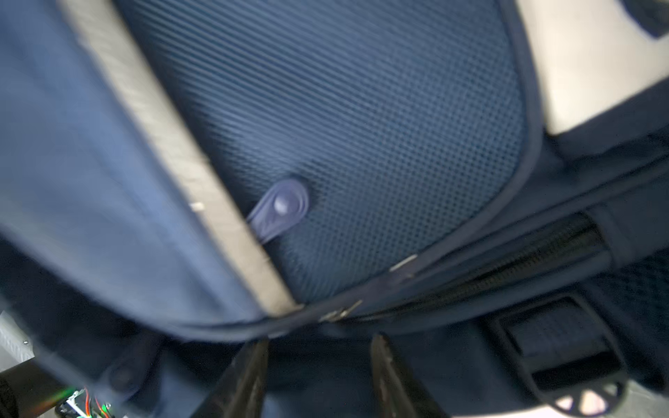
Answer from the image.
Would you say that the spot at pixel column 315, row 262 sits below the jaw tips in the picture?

No.

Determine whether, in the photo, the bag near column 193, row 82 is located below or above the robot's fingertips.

The bag near column 193, row 82 appears above the robot's fingertips in the photo.

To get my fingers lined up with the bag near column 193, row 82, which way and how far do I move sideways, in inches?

1.2 in left, more or less.

